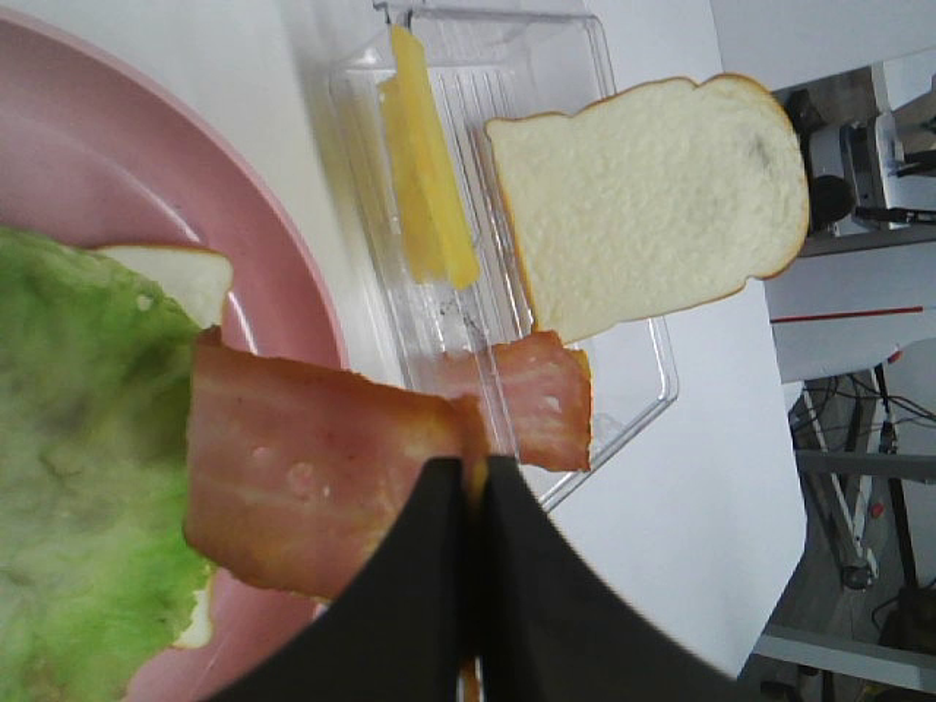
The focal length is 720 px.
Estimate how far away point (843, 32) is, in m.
0.534
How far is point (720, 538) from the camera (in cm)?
49.8
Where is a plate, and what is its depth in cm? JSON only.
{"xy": [108, 164], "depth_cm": 19.9}
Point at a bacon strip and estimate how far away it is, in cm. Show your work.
Pixel: (307, 454)
Edges: (290, 590), (348, 372)
Span in pixels = sqrt((348 - 290)^2 + (590 - 372)^2) = 226 px
Actual span ≈ 4.7 cm
Depth = focal length * actual span / span in pixels = 720 * 4.7 / 226 = 15.0 cm
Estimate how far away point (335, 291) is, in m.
0.270
